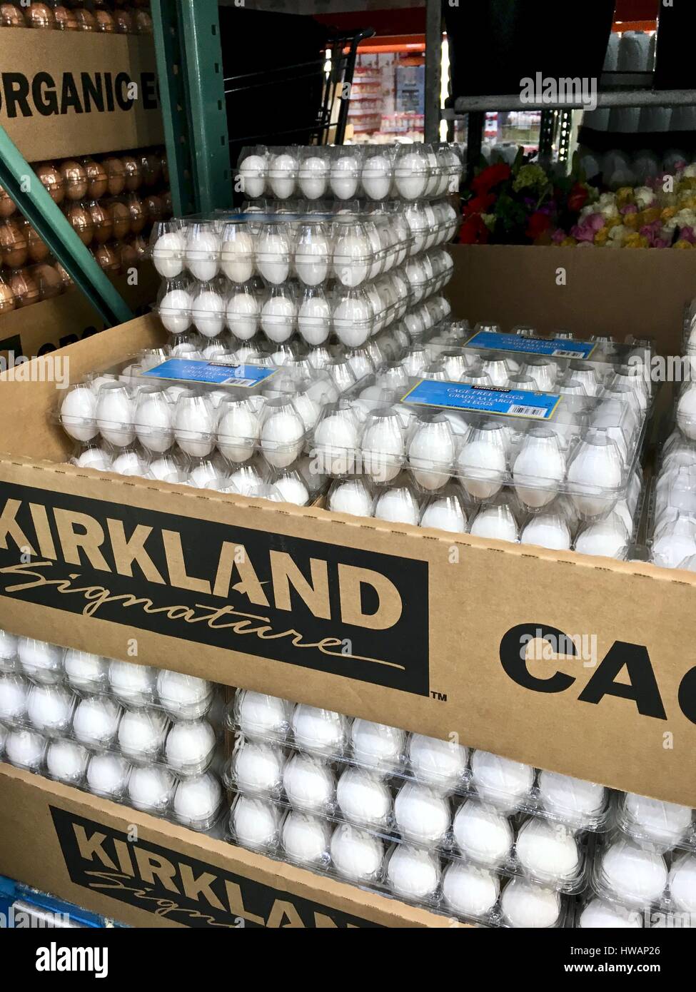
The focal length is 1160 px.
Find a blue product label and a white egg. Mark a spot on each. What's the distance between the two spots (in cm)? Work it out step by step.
Blue product label: at (482, 399), depth ≈ 89.2 cm
White egg: at (413, 873), depth ≈ 85.6 cm
Difference across the image ≈ 35.7 cm
Depth difference = 89.2 - 85.6 = 3.6 cm
Straight-line distance = sqrt(difference across the image^2 + depth difference^2) = sqrt(35.7^2 + 3.6^2) = 35.9 cm
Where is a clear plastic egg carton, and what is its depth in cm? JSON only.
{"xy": [394, 763], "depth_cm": 84.3}
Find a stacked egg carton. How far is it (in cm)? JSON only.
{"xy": [410, 813], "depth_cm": 83.8}
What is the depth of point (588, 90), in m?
1.202
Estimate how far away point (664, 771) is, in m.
0.726
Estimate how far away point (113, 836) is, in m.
0.956
